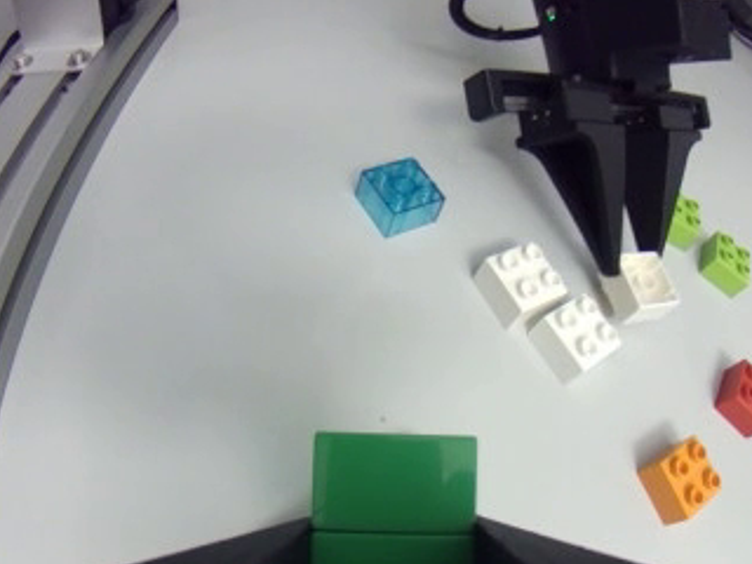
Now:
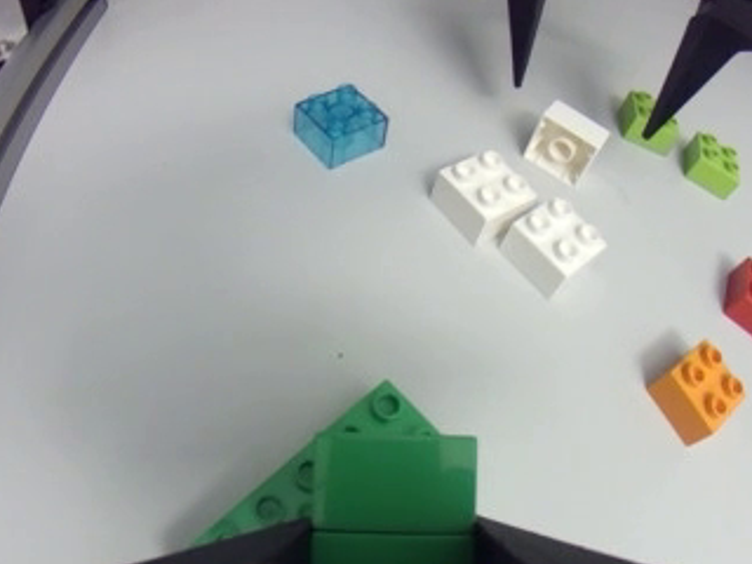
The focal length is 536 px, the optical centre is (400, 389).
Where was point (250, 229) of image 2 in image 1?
[310, 286]
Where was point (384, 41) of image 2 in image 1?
[444, 107]
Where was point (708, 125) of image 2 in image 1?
[728, 226]
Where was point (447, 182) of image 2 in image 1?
[492, 269]
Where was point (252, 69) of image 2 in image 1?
[320, 119]
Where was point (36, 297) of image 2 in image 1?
[101, 318]
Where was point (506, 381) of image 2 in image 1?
[519, 456]
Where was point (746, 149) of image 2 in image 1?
out of view
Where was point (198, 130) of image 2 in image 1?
[266, 176]
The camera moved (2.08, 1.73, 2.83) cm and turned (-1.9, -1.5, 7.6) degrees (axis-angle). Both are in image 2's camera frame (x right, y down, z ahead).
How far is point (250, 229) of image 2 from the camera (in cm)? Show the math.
In image 1: (310, 286)
Lens distortion: too large to triangulate
Estimated depth: about 20.6 cm
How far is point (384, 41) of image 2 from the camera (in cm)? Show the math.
In image 1: (444, 107)
Lens distortion: too large to triangulate
Estimated depth: about 27.3 cm
